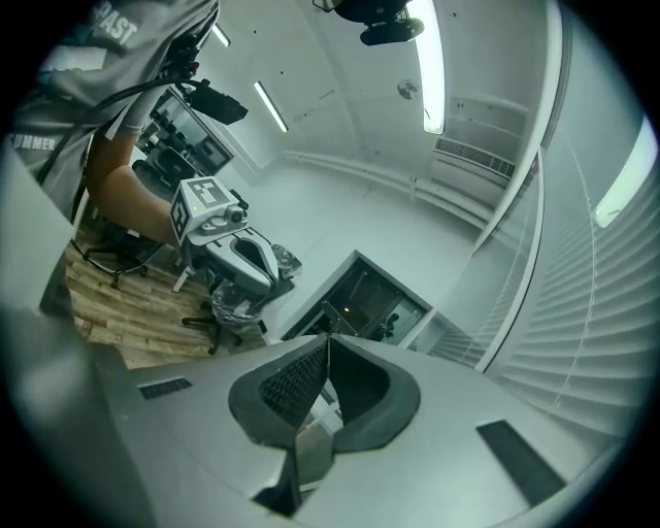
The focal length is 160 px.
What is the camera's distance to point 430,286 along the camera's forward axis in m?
1.733

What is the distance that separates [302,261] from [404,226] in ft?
5.555

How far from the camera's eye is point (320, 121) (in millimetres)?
2725

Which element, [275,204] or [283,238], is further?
[275,204]

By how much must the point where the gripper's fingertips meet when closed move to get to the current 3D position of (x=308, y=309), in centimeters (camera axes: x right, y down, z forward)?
(-35.8, 73.8, 225.0)

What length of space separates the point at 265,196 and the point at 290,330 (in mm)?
3400

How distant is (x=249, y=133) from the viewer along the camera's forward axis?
336.4 centimetres

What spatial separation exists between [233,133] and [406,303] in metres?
5.615

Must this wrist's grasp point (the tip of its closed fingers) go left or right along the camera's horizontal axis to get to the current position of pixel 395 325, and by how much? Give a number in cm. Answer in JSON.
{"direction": "right", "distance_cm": 86.5}

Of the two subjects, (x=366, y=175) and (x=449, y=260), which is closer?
(x=449, y=260)

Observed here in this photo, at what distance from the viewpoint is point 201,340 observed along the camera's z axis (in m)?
1.234

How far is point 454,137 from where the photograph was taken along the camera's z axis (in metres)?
1.227

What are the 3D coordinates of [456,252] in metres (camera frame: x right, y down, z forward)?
(1.638, -0.096, 1.739)

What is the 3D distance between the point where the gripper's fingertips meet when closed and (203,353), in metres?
1.848

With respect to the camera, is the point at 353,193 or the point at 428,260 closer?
the point at 428,260

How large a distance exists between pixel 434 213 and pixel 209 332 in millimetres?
3378

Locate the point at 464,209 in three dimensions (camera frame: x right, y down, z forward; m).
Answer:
(1.635, -0.613, 1.536)

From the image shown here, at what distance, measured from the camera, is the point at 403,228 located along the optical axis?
2.173 metres

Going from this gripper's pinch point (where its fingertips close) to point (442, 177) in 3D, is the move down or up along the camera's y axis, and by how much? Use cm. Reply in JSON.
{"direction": "up", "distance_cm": 113.9}

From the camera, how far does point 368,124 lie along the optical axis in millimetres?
2198

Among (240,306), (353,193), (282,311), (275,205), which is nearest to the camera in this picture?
(240,306)

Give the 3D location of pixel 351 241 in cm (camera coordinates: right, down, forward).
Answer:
(29.3, -27.4, 239.0)

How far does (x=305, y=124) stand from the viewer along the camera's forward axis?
302.3 centimetres

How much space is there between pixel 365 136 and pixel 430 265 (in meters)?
2.548

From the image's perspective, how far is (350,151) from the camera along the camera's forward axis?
2950 mm

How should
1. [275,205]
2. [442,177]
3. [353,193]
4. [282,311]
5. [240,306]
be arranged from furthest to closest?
[275,205] > [353,193] > [282,311] > [442,177] > [240,306]

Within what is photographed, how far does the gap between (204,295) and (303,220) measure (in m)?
2.093
